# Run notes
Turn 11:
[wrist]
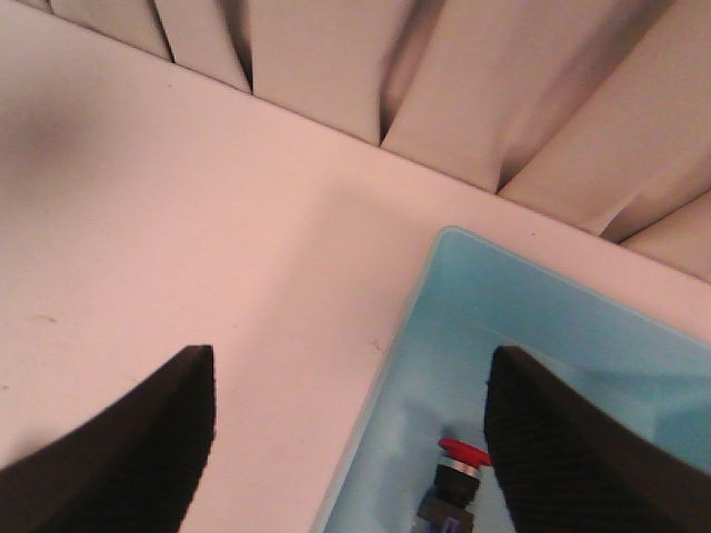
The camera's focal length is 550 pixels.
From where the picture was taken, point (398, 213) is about 49.7 cm away.
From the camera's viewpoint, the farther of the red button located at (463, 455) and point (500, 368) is the red button located at (463, 455).
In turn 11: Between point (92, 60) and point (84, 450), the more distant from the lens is point (92, 60).
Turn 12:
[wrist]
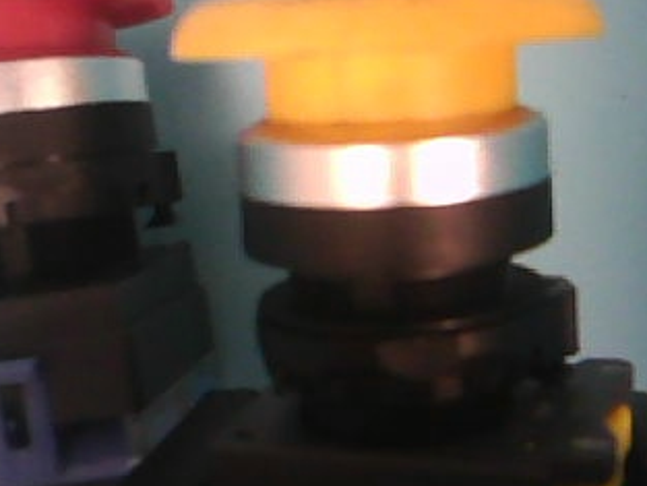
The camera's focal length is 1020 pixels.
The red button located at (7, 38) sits 12.5 cm from the camera.
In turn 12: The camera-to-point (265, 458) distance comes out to 9.0 cm.
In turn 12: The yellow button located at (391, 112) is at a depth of 8.9 cm.
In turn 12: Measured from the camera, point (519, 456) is 8.3 cm away.
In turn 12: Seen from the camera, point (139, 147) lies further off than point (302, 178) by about 4.4 cm.
